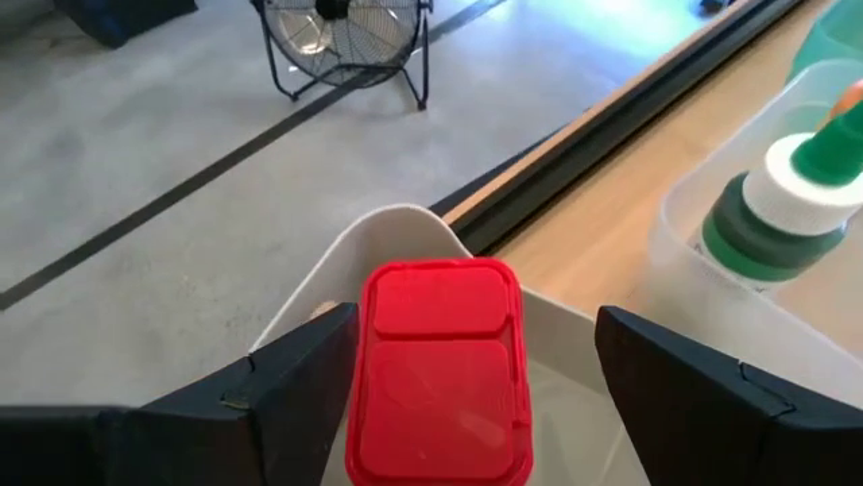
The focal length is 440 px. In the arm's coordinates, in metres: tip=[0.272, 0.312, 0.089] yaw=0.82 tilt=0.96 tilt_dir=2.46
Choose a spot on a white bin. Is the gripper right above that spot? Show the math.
White bin: at (391, 224)
Going straight down, the gripper lands at: (476, 337)
Offset right in the image ≈ -0.027 m
Offset up in the image ≈ 0.045 m
Image right, in the arm's axes = (cos(yaw), sin(yaw)) = (cos(0.82), sin(0.82)) = (0.682, 0.731)
Image up, in the arm's axes = (-sin(yaw), cos(yaw)) = (-0.731, 0.682)
Move = offset right * image right + offset up * image up = -0.027 * (0.682, 0.731) + 0.045 * (-0.731, 0.682) = (-0.051, 0.011) m
Goal = tip + move = (0.272, 0.312) + (-0.051, 0.011) = (0.221, 0.323) m
Distance to move = sqrt((-0.051)^2 + 0.011^2) = 0.052 m
Lined up (within 0.02 m)? 0.052 >= 0.02, so no
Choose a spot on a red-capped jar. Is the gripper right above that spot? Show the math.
Red-capped jar: at (438, 371)
Going straight down, the gripper lands at: (476, 337)
Offset right in the image ≈ -0.011 m
Offset up in the image ≈ -0.009 m
Image right, in the arm's axes = (cos(yaw), sin(yaw)) = (cos(0.82), sin(0.82)) = (0.682, 0.731)
Image up, in the arm's axes = (-sin(yaw), cos(yaw)) = (-0.731, 0.682)
Move = offset right * image right + offset up * image up = -0.011 * (0.682, 0.731) + (-0.009) * (-0.731, 0.682) = (-0.001, -0.014) m
Goal = tip + move = (0.272, 0.312) + (-0.001, -0.014) = (0.271, 0.298) m
Distance to move = sqrt((-0.001)^2 + (-0.014)^2) = 0.014 m
Lined up (within 0.02 m)? 0.014 < 0.02, so yes
